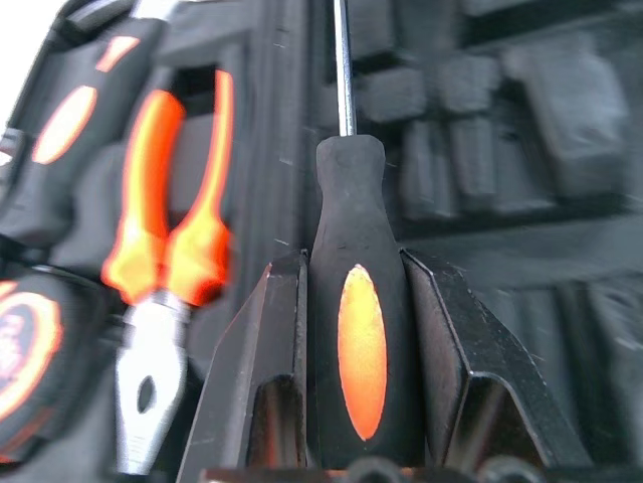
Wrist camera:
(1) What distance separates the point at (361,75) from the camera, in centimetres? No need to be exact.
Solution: 13 cm.
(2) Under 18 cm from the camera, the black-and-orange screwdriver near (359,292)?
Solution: Yes.
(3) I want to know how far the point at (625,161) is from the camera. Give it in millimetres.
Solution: 91 mm.
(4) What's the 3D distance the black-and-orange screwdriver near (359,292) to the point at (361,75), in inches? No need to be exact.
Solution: 3 in.
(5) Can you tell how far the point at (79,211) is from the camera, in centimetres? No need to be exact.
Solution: 14 cm.
